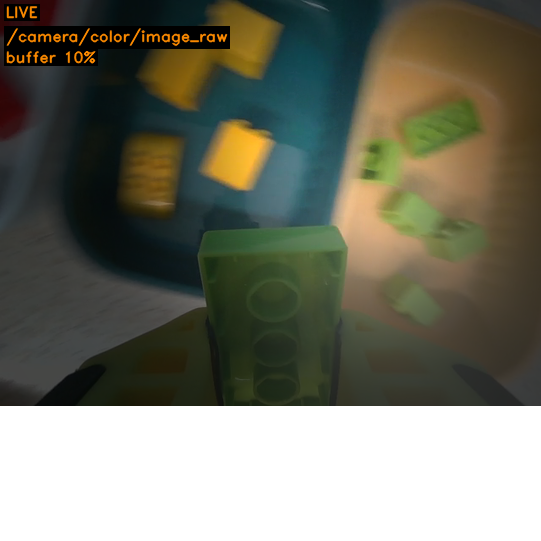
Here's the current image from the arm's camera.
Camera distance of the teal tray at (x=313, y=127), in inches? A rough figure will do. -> Its depth is about 10 inches.
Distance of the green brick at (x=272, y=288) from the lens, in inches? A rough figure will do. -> Close to 3 inches.
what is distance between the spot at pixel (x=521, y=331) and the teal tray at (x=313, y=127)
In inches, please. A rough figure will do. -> I get 8 inches.
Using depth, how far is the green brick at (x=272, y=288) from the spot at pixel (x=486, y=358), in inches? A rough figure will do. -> My estimate is 9 inches.
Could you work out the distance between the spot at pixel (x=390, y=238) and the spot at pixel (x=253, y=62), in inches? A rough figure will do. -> Around 7 inches.
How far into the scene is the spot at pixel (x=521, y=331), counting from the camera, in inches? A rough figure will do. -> Depth: 9 inches.
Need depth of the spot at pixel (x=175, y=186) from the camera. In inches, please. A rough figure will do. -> I'd estimate 10 inches.
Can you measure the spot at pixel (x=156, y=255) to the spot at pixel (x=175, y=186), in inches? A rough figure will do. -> They're about 2 inches apart.
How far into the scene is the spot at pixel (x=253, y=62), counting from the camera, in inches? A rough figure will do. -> It's 9 inches away.
